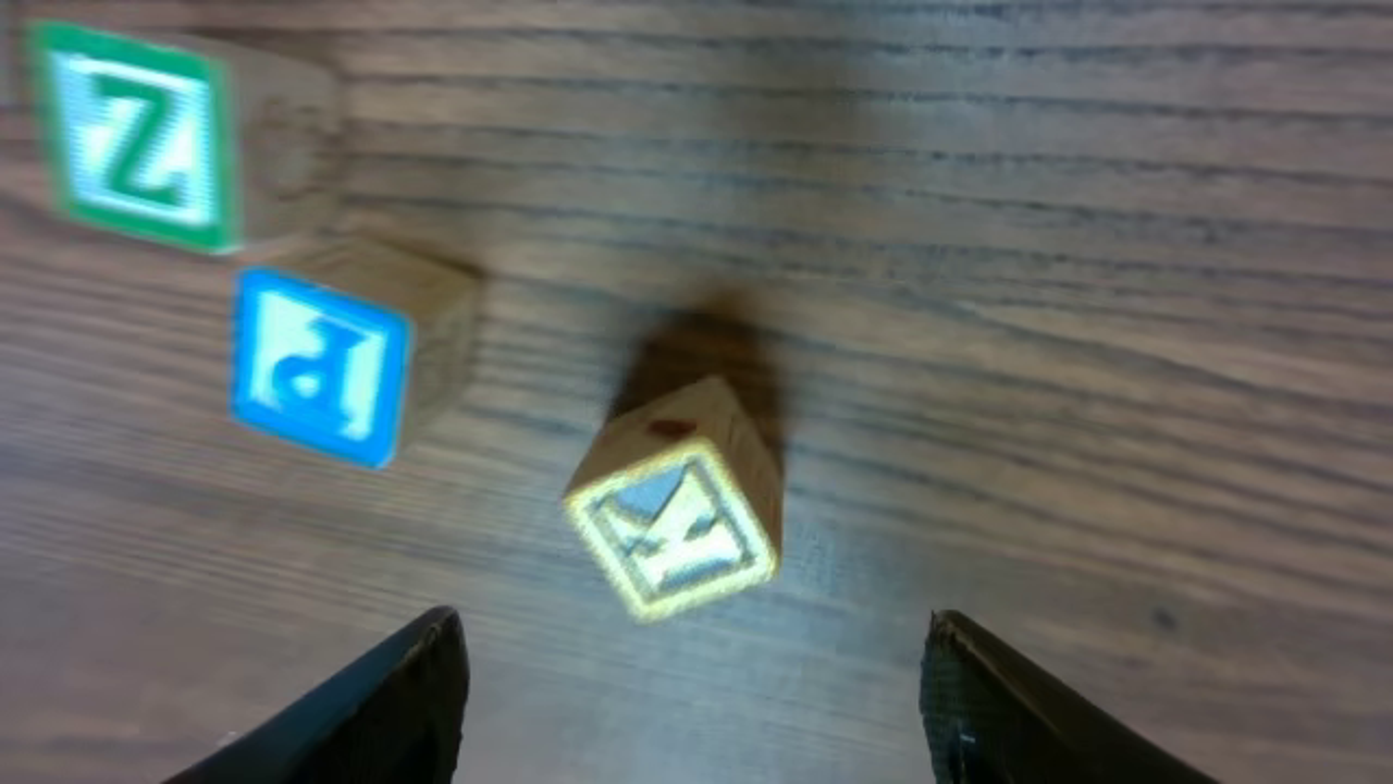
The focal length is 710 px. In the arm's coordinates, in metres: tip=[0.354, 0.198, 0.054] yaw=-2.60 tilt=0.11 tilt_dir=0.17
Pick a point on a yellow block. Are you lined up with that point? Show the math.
Yellow block: pixel (677, 512)
Going straight down, the gripper lands at: (707, 532)
Gap right in the picture ≈ -0.005 m
Gap up in the picture ≈ 0.003 m
Picture right, in the arm's axes = (cos(yaw), sin(yaw)) = (cos(-2.60), sin(-2.60)) = (-0.857, -0.516)
Picture up, in the arm's axes = (-sin(yaw), cos(yaw)) = (0.516, -0.857)
Move = gap right × picture right + gap up × picture up = -0.005 × (-0.857, -0.516) + 0.003 × (0.516, -0.857) = (0.006, 0.000) m
Target = tip + move = (0.354, 0.198) + (0.006, 0.000) = (0.360, 0.198) m
Distance to move = √(0.006² + 0.000²) = 0.006 m
Lined up (within 0.02 m)? 0.006 < 0.02, so yes
